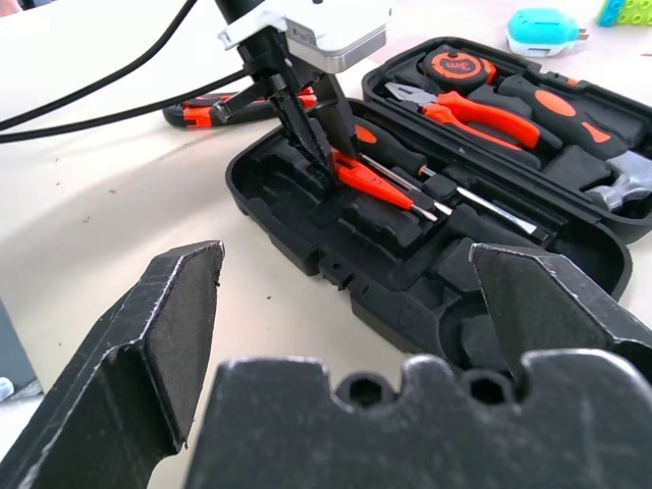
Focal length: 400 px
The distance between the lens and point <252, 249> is 0.273 m.
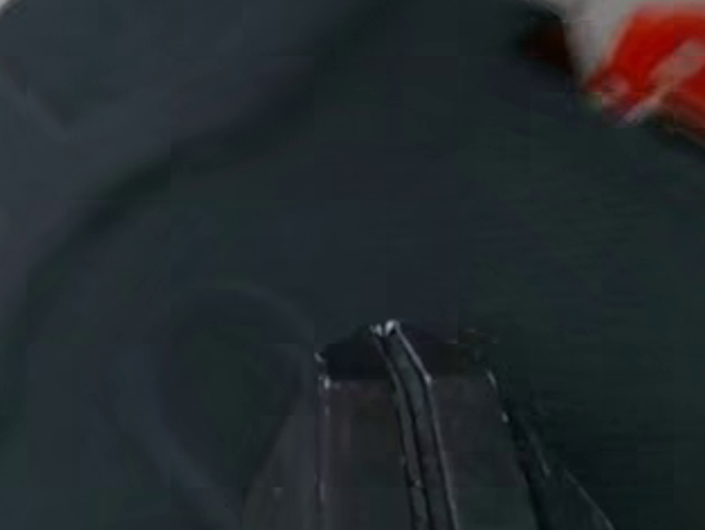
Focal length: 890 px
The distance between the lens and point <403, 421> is 0.074 m.
